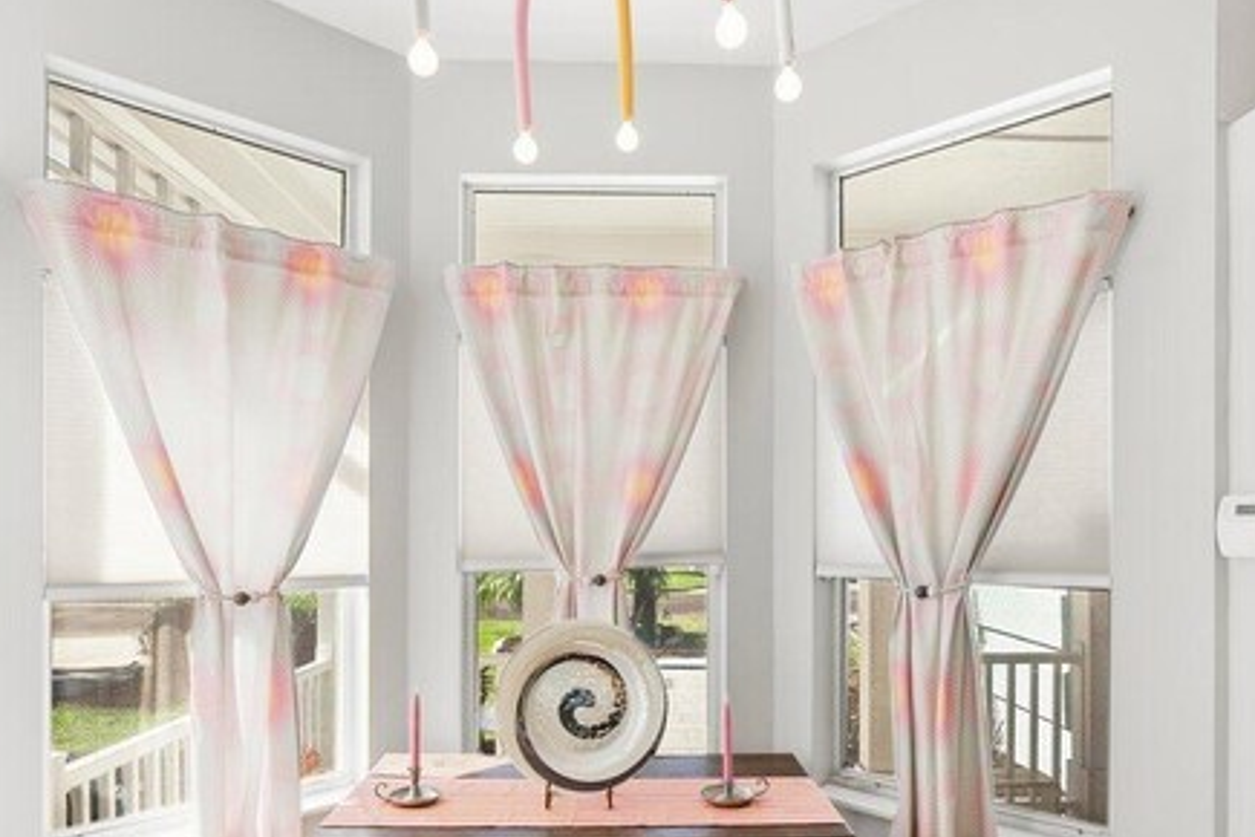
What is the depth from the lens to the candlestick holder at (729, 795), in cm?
250.3
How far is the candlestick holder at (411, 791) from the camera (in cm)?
249.3
